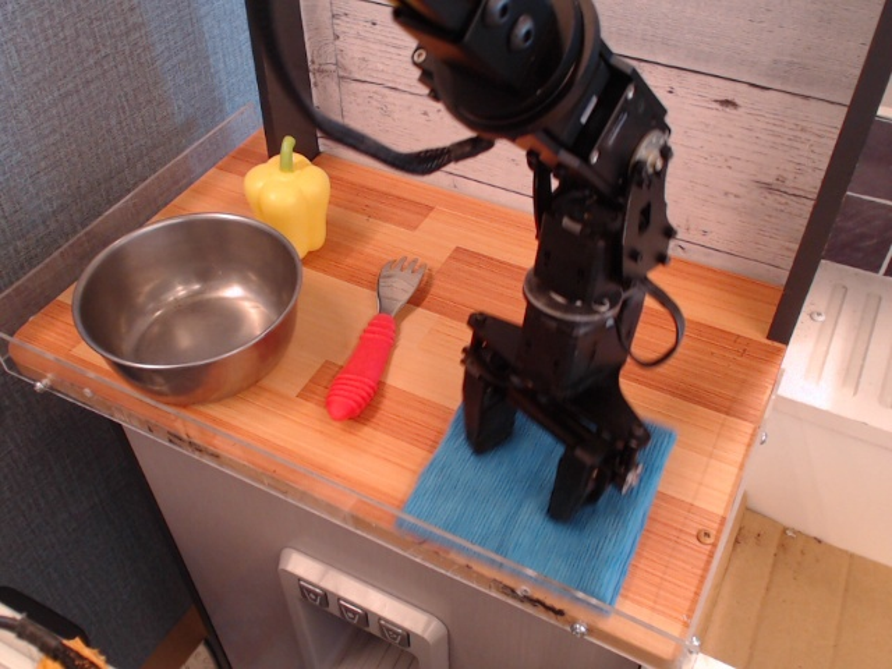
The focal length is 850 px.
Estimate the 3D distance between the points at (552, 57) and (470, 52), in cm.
3.2
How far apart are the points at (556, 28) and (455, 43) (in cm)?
3.4
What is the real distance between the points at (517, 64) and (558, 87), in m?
0.01
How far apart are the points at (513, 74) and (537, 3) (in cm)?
1.8
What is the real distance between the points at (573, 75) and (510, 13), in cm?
3.0
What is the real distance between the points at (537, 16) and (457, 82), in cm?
3.3
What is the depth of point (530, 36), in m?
0.22
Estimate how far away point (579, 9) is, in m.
0.23
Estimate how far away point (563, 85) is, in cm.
22.8
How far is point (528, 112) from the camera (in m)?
0.23
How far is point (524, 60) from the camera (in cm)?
22.0
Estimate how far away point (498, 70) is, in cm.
21.4
